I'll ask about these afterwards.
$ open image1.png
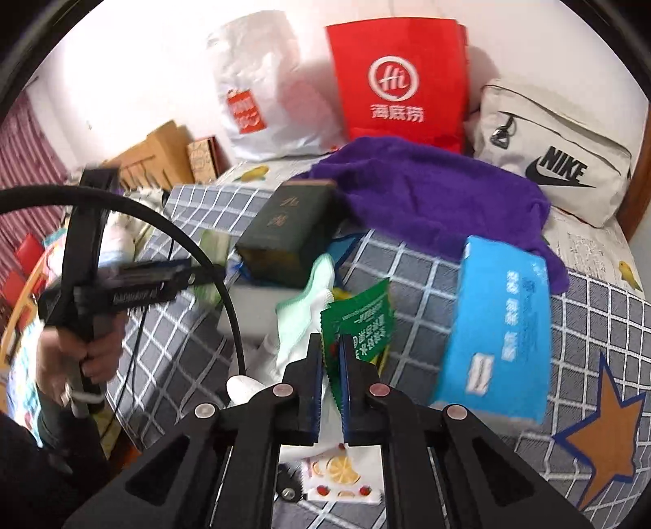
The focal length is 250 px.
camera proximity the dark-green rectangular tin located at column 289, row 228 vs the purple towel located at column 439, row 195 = The dark-green rectangular tin
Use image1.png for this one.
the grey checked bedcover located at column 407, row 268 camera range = 26.5 cm
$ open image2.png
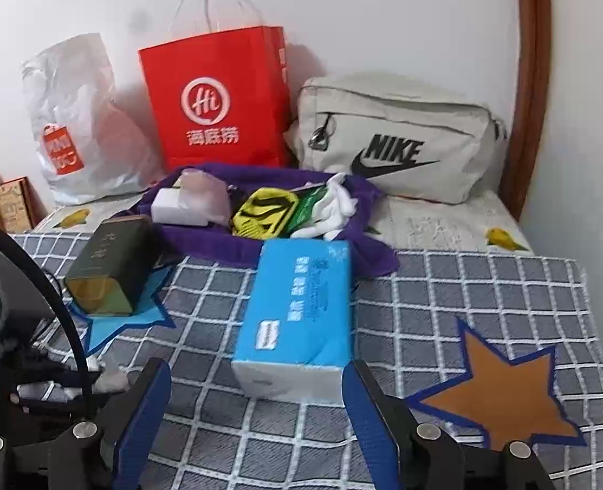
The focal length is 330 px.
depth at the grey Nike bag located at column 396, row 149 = 50.0 cm
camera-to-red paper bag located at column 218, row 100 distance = 50.8 cm
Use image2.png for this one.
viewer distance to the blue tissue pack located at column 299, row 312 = 26.3 cm
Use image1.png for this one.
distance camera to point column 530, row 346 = 13.0 cm
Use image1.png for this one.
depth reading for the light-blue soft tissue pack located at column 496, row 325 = 14.8 cm
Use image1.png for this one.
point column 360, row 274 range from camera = 27.0 cm
